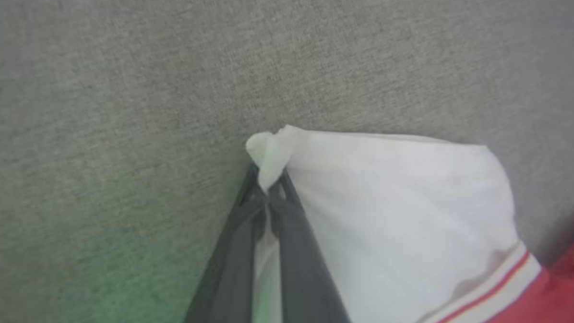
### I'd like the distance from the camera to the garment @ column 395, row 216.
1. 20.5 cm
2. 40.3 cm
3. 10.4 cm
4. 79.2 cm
3

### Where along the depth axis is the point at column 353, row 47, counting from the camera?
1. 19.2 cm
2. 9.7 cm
2

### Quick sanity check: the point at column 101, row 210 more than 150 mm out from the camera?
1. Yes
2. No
2

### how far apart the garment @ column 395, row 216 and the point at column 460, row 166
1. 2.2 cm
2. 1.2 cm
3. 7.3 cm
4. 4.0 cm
4

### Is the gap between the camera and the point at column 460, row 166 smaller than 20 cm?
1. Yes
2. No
1

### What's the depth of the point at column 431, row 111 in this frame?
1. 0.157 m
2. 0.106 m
2

